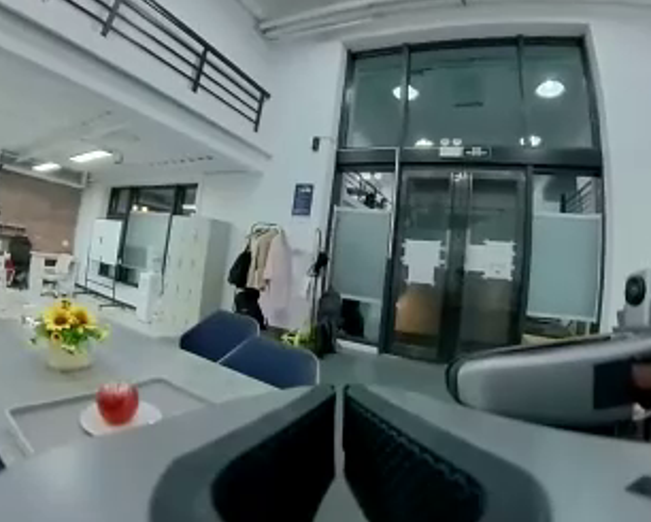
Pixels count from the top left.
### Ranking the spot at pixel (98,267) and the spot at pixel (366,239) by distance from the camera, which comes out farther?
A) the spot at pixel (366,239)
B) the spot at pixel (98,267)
B) the spot at pixel (98,267)

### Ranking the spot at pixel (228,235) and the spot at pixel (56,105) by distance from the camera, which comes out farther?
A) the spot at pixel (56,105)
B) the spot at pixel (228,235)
B) the spot at pixel (228,235)

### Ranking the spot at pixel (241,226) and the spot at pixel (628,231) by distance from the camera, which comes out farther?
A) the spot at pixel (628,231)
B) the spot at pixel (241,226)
B) the spot at pixel (241,226)

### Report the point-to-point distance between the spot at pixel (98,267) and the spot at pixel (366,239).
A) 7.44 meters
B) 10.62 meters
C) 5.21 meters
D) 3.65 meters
C) 5.21 meters

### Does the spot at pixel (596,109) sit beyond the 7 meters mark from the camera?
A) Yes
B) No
B) No

